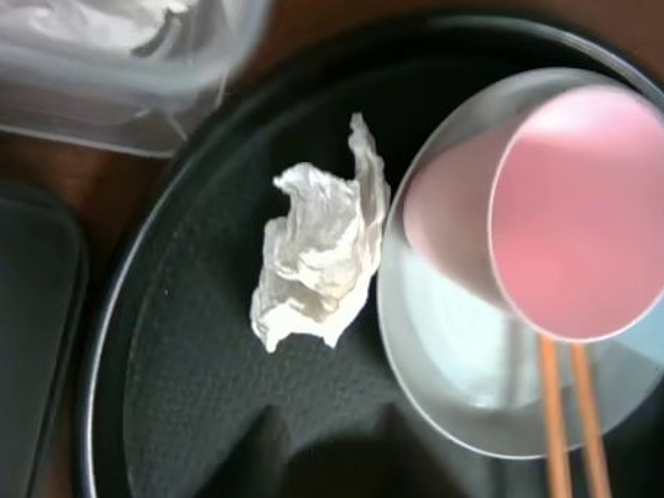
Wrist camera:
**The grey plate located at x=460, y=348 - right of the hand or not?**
yes

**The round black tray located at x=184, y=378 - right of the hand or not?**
no

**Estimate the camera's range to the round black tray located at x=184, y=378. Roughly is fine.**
0.20 meters, roughly.

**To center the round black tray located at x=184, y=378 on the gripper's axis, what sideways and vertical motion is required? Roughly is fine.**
It's 0.06 meters to the left and 0.06 meters down in the gripper's frame.

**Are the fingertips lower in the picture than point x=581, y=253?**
Yes.

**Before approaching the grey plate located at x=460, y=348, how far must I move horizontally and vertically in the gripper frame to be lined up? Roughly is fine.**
In the gripper's frame, pointing the fingers straight at the grey plate located at x=460, y=348 calls for a shift of 0.06 meters to the right and 0.07 meters down.

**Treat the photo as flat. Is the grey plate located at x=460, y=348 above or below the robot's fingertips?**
The grey plate located at x=460, y=348 appears above the robot's fingertips in the photo.

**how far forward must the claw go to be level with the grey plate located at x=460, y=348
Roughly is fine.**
0.12 meters in the pointing direction.

